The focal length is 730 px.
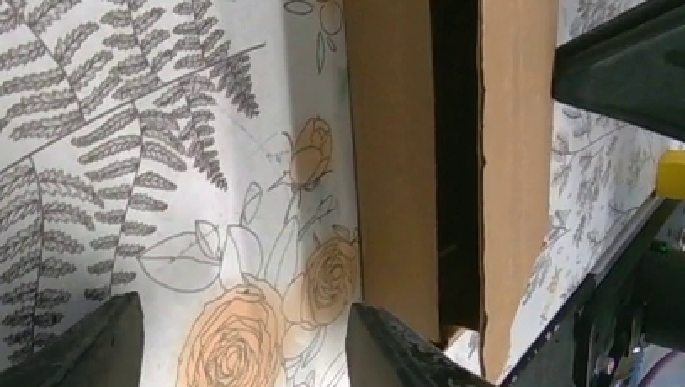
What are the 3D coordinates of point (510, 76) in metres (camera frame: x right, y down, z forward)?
(0.041, -0.029, 0.188)

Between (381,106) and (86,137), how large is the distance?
0.09 m

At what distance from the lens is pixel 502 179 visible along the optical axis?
0.612ft

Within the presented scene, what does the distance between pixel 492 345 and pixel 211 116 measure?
0.09 m

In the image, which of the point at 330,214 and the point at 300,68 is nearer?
the point at 300,68

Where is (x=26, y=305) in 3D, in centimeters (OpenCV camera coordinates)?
(-5.9, 2.1, 12.7)

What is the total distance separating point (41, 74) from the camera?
0.12 meters

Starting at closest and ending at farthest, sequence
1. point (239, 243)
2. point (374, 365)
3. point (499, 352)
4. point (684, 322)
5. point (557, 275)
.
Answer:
point (374, 365) < point (239, 243) < point (499, 352) < point (557, 275) < point (684, 322)

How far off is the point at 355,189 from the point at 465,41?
5.0 centimetres

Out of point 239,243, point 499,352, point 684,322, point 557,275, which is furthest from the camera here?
point 684,322

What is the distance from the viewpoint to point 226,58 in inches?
6.35

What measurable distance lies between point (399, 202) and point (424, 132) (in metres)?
0.02

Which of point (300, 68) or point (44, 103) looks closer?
point (44, 103)

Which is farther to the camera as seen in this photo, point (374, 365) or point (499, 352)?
point (499, 352)

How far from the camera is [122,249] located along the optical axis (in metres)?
0.14

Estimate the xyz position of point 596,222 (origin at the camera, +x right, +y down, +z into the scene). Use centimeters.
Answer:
(13.7, 1.7, 41.5)

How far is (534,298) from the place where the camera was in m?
0.36

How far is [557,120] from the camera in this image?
338 millimetres

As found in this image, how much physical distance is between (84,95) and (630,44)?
0.18m

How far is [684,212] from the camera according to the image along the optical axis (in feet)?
1.82

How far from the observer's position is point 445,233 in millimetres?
210

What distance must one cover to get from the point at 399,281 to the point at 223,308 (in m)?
0.06

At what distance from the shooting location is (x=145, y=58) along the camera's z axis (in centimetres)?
14.2
